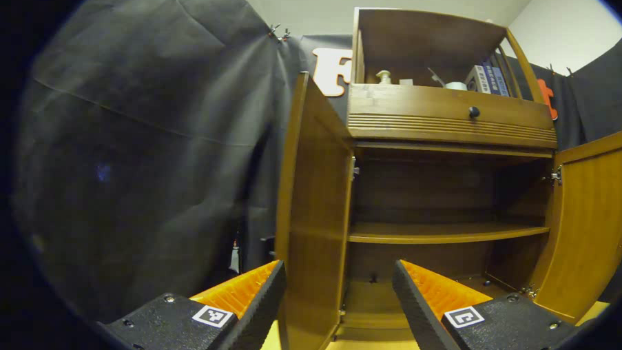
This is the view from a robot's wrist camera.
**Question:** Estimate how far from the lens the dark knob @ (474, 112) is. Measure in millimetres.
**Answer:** 328 millimetres

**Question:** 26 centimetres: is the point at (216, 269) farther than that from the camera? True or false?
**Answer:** true

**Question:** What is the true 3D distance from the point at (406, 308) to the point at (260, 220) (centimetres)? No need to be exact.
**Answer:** 70 centimetres

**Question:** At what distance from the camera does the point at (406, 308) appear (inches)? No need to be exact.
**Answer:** 4 inches

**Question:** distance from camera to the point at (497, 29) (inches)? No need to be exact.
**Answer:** 14 inches

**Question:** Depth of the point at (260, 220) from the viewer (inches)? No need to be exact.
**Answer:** 29 inches

